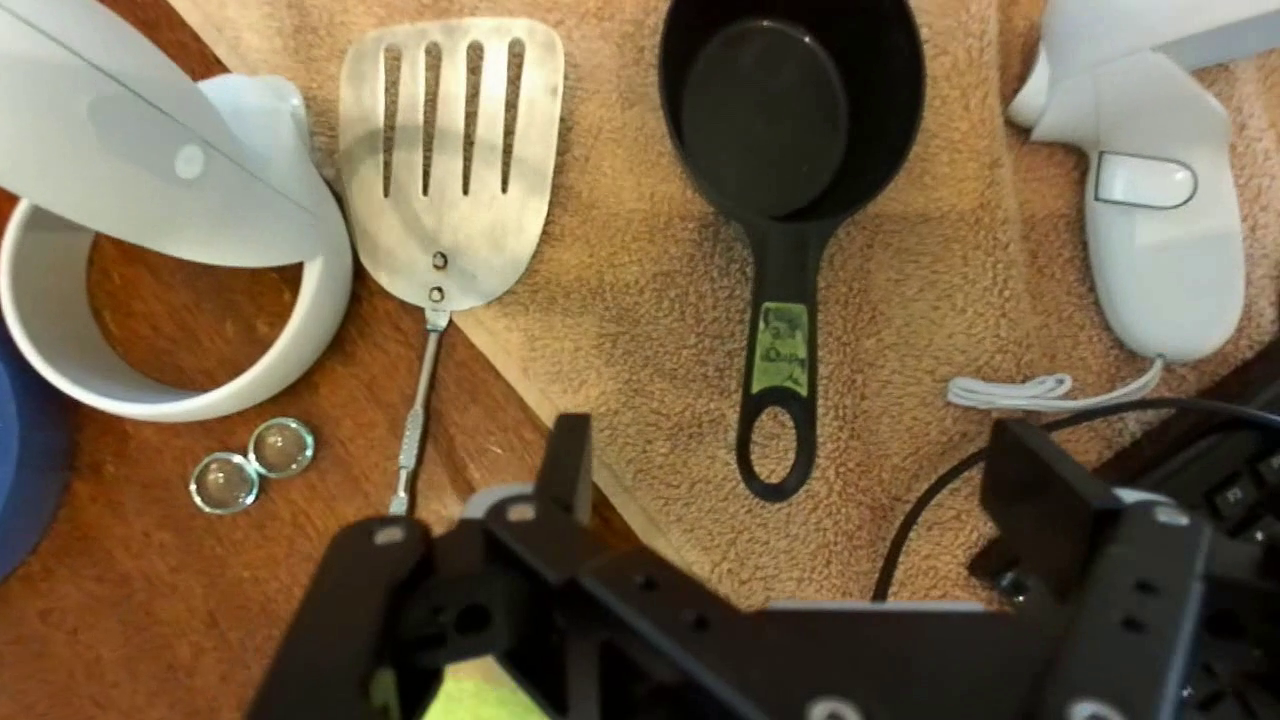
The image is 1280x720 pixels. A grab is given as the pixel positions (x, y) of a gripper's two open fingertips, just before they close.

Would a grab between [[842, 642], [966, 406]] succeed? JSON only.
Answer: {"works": false, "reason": "blocked"}

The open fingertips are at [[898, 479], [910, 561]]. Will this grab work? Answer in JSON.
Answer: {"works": false, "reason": "slips"}

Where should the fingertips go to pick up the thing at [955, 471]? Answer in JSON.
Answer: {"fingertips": [[870, 496], [937, 543]]}

